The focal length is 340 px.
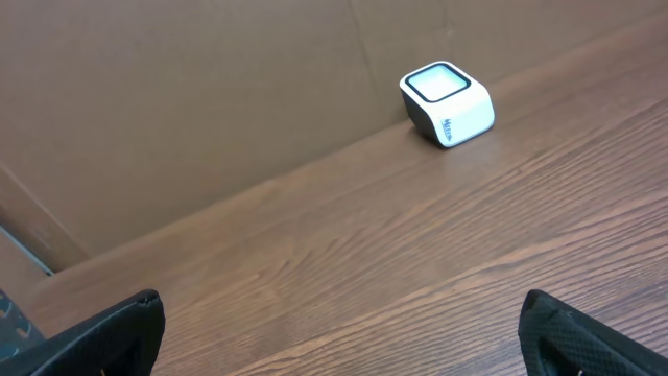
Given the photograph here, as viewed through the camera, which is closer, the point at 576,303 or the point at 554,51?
the point at 576,303

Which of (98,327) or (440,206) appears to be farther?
(440,206)

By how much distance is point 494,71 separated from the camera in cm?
61.8

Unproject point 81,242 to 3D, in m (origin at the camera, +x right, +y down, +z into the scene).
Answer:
(-0.505, 0.106, 0.669)

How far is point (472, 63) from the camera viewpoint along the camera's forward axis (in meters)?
0.606

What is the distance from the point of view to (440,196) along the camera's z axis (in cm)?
39.9

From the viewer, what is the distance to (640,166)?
323 mm

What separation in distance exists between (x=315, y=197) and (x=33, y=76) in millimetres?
484

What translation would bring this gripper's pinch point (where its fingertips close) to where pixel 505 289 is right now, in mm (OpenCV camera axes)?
(137, 47, 174)

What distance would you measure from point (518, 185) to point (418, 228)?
0.118 m

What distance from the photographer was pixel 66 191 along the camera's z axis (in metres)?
0.619

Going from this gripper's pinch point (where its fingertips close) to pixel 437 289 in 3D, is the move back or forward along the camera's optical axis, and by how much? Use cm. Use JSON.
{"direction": "forward", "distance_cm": 19.8}

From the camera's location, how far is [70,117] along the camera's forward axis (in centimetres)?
56.2

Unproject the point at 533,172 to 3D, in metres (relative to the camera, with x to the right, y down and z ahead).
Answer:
(0.219, -0.018, 0.372)

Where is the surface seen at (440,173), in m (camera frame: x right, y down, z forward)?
(0.137, -0.020, 0.438)

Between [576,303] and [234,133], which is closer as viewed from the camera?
[576,303]

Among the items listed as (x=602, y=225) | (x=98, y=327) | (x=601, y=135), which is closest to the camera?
(x=98, y=327)

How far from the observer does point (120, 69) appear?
1.764 feet

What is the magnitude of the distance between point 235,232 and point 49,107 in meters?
0.378

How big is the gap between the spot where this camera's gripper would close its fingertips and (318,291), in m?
0.260

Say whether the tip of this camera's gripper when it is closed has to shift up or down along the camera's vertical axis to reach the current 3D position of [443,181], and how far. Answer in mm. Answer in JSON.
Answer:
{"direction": "up", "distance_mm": 44}

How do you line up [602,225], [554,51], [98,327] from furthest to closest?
[554,51], [602,225], [98,327]

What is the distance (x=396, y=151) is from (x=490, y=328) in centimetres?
32.8

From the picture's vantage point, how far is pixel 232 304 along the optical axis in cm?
37.8

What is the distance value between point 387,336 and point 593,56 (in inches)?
23.02

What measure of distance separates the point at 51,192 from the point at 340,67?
574mm

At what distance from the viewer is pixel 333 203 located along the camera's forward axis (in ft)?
1.568
